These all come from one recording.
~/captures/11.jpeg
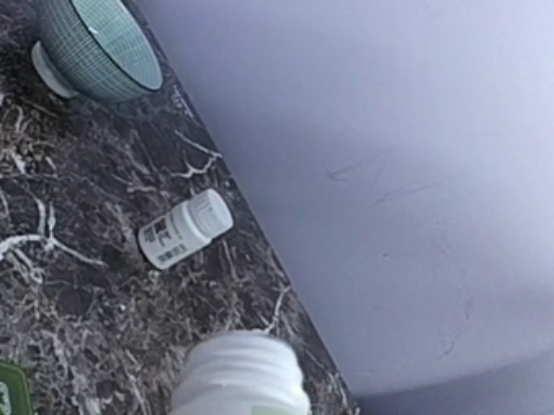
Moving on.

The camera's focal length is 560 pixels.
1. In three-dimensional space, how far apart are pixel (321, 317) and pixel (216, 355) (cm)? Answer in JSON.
{"estimate_cm": 63.9}
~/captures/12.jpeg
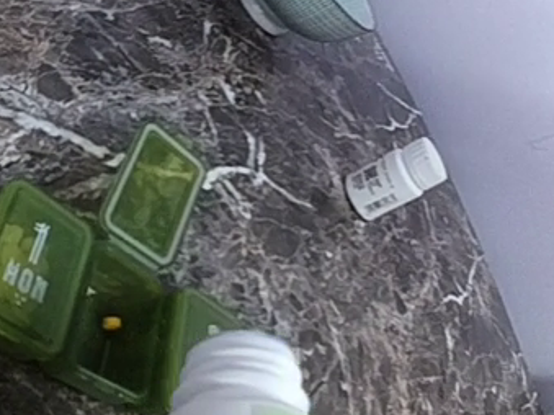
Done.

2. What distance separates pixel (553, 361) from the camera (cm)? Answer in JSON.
{"estimate_cm": 62.4}
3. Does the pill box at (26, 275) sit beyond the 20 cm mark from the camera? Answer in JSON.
{"estimate": false}
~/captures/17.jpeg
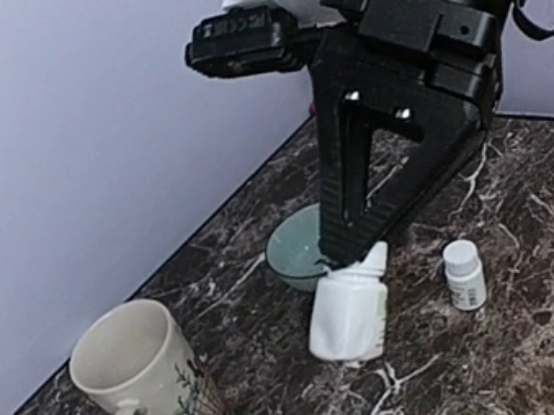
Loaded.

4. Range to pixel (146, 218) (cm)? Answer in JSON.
{"estimate_cm": 72.5}
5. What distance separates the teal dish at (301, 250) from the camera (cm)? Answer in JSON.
{"estimate_cm": 57.4}
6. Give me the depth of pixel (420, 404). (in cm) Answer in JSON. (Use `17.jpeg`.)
{"estimate_cm": 42.0}
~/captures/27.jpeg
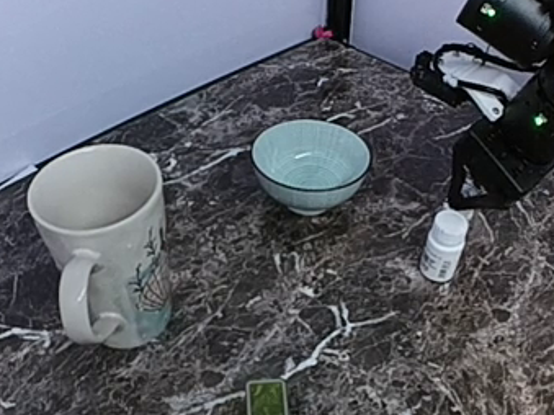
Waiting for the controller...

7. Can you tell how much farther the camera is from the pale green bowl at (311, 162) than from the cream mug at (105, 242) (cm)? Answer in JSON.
{"estimate_cm": 22.7}
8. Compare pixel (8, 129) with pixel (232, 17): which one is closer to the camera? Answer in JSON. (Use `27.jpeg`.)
{"estimate": "pixel (8, 129)"}
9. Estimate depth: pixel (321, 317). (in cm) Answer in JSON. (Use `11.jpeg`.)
{"estimate_cm": 72.1}
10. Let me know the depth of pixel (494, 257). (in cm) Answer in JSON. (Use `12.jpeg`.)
{"estimate_cm": 66.1}
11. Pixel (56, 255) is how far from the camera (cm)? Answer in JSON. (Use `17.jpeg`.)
{"estimate_cm": 63.8}
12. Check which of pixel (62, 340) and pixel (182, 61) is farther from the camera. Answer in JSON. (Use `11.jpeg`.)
{"estimate": "pixel (182, 61)"}
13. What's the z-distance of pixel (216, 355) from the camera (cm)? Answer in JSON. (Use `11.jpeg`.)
{"estimate_cm": 9.6}
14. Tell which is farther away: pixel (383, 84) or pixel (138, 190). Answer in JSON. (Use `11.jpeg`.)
{"estimate": "pixel (383, 84)"}
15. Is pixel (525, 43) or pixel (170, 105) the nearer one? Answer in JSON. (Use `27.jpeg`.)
{"estimate": "pixel (525, 43)"}
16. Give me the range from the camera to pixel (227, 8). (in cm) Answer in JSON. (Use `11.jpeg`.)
{"estimate_cm": 73.7}
